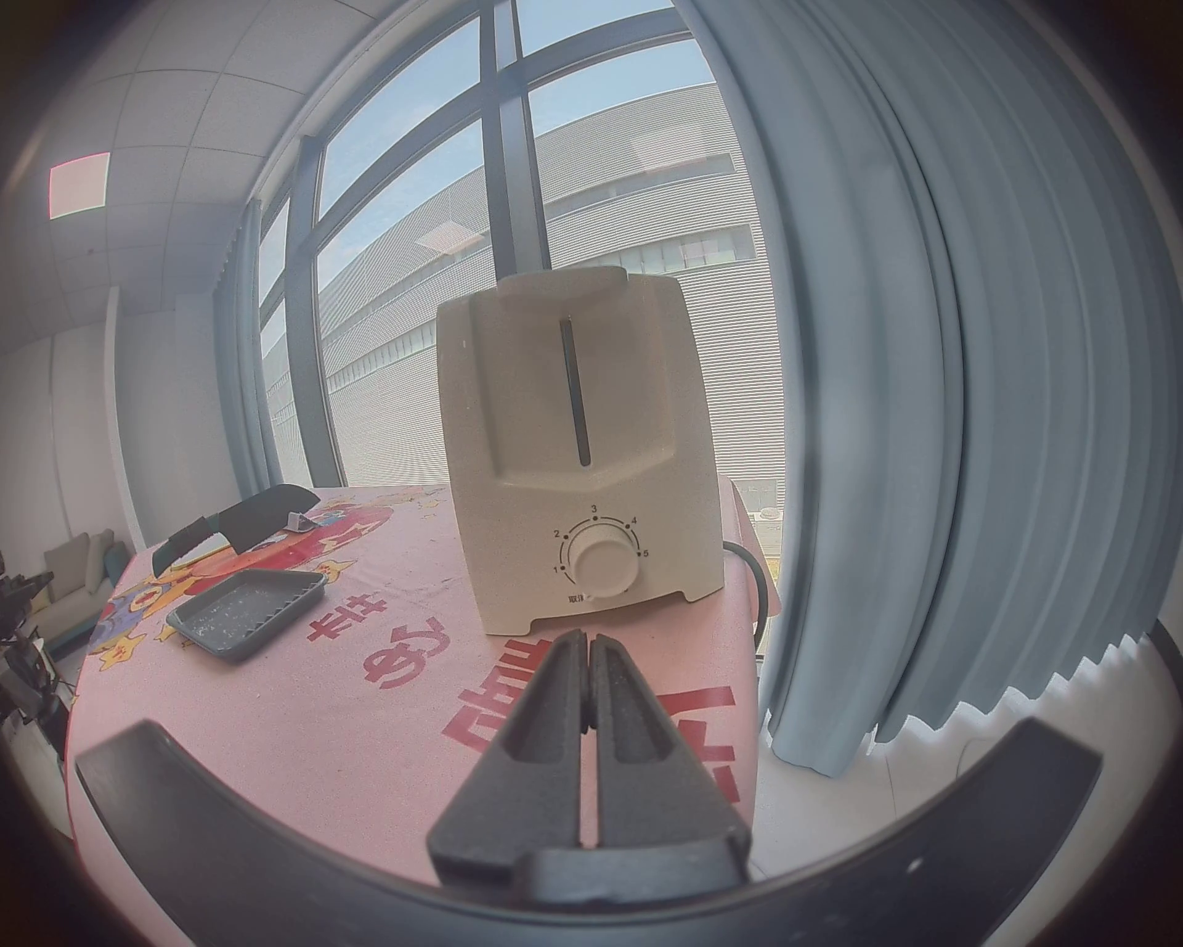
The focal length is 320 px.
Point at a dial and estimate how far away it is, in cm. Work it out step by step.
Location: (601, 553)
Opposite edges: (603, 521), (603, 597)
Apparent size = 597 − 521 = 76 px
True size ≈ 3.3 cm
Depth = focal length × true size / apparent size = 320 × 3.3 / 76 = 13.9 cm
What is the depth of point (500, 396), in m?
0.13
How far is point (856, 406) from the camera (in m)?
0.39
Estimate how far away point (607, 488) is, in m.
0.14
